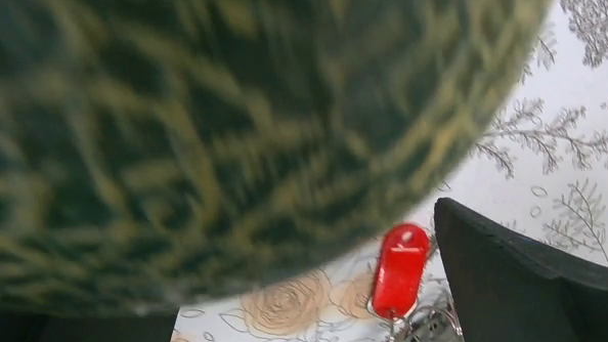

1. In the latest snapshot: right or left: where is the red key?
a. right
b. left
a.
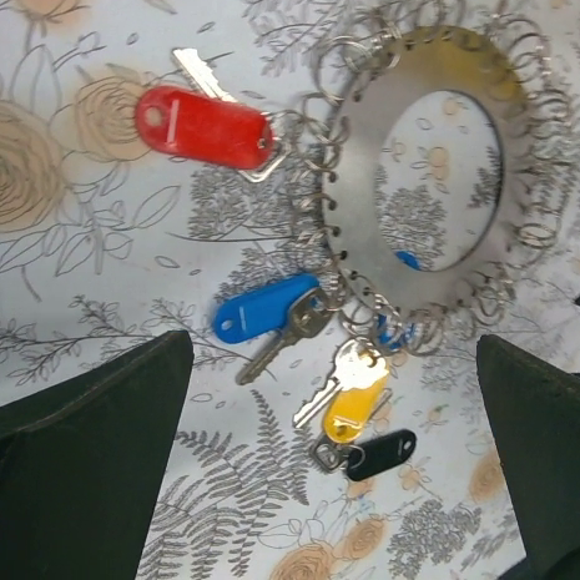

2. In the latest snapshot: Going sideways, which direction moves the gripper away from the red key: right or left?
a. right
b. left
a.
